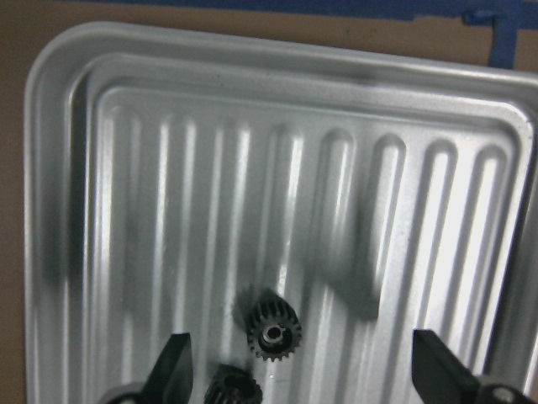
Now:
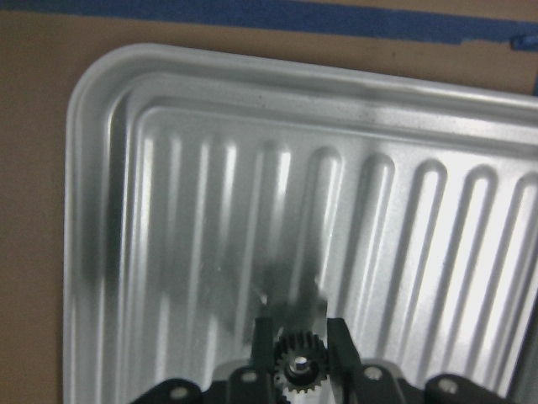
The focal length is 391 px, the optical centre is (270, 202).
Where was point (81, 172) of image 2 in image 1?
[41, 152]
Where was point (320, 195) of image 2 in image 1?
[281, 172]
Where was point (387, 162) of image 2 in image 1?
[346, 137]
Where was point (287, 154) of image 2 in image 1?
[247, 131]
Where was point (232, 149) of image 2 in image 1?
[191, 127]
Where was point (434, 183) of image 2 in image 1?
[394, 158]
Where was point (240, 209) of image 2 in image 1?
[202, 188]
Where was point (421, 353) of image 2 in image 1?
[391, 332]
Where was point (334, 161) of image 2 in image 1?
[293, 137]
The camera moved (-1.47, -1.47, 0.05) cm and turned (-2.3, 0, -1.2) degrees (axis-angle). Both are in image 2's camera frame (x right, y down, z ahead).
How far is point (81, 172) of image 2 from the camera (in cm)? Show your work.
In image 1: (41, 152)
Lens distortion: small
Without the rotation = (41, 152) rotated by (2.3, 0, 1.2) degrees = (41, 131)
Shift in y = 131 − 172 = -41 px
Pixels from centre = 131 − 202 = -71 px
Depth = (focal length × move down − pixels from centre × move ahead) / shift = (391 × (-1.47) − (-71) × 0.05) / (-41) = (-574.77 − (-3.55)) / (-41) = -571.22 / (-41) = 13.9 cm
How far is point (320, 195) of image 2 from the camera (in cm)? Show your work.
In image 1: (281, 172)
Lens distortion: small
Without the rotation = (281, 172) rotated by (2.3, 0, 1.2) degrees = (282, 156)
Shift in y = 156 − 195 = -39 px
Pixels from centre = 156 − 202 = -46 px
Depth = (focal length × move down − pixels from centre × move ahead) / shift = (391 × (-1.47) − (-46) × 0.05) / (-39) = (-574.77 − (-2.3)) / (-39) = -572.47 / (-39) = 14.7 cm
